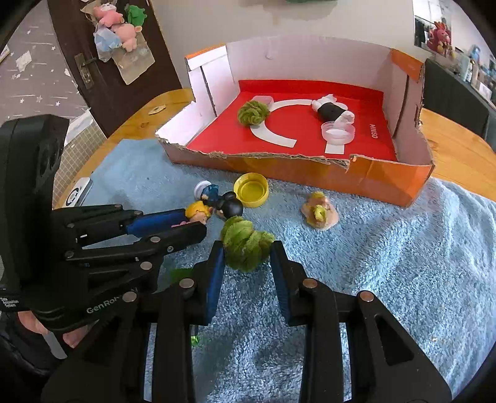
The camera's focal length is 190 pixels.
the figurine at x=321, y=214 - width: 0.9 in.
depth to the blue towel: 3.6 in.
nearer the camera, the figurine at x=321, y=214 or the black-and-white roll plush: The figurine.
